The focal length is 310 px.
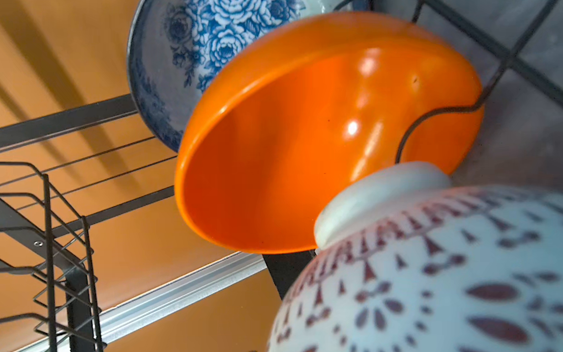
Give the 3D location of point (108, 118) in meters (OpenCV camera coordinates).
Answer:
(-0.107, -0.033, 0.190)

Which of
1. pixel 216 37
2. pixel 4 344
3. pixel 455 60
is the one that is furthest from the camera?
pixel 4 344

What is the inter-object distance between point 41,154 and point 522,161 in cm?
35.3

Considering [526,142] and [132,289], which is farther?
[132,289]

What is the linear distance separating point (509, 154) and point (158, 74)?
0.493 feet

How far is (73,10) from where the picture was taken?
0.714 ft

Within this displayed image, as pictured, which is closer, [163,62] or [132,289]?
[163,62]

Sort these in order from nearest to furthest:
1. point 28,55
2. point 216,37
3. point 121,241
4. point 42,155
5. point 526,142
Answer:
1. point 526,142
2. point 216,37
3. point 28,55
4. point 42,155
5. point 121,241

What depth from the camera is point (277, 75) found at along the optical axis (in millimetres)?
75

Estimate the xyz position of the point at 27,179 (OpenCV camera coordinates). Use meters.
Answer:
(-0.245, 0.004, 0.295)

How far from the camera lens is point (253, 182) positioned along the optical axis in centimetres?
14.2

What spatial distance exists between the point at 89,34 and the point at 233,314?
52.1 cm

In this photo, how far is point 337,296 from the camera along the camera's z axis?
6.0 cm

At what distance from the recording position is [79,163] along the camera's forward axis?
0.308 meters

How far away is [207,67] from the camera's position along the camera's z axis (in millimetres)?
178

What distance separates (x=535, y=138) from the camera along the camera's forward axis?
10.5 cm

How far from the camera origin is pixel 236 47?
180 mm

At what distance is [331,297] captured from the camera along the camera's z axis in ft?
0.202

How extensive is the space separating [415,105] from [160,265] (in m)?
0.516

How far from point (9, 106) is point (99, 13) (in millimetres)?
102

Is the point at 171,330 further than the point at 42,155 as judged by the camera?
Yes

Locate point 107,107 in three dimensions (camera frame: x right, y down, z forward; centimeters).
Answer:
(-10.6, -3.8, 18.8)

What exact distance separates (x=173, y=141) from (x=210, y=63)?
51 millimetres
